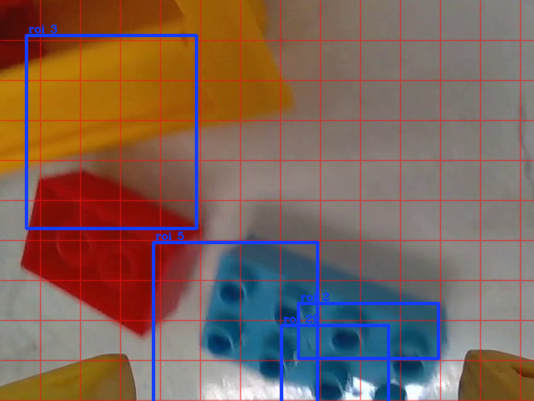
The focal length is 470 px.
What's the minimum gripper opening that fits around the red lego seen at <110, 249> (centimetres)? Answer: 5.1
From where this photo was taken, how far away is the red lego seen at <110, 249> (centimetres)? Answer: 13.6
